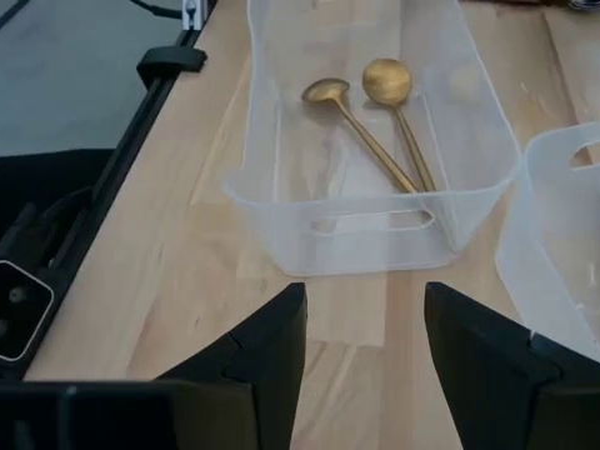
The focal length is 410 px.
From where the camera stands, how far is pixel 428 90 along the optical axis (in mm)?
336

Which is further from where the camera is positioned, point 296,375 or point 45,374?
point 45,374

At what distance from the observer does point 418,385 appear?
0.207 m

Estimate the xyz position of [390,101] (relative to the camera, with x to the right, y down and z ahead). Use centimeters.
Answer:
(7.3, -9.9, 31.9)

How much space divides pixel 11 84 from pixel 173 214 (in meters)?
1.741

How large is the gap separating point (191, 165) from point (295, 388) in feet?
0.842

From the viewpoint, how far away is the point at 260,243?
0.887 ft

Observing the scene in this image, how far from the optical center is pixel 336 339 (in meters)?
0.227

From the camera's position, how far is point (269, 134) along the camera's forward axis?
12.82 inches

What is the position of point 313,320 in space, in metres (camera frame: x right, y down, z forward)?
(0.008, 0.056, 0.235)

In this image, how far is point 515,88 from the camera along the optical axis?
0.327m

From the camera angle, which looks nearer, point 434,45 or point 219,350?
point 219,350

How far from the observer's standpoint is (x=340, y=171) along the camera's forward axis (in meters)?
0.296

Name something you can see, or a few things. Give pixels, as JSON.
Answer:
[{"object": "clear tray", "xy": [361, 238]}]

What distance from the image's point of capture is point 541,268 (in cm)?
23.3

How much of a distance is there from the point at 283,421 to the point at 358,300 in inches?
6.54

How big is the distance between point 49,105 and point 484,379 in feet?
5.860
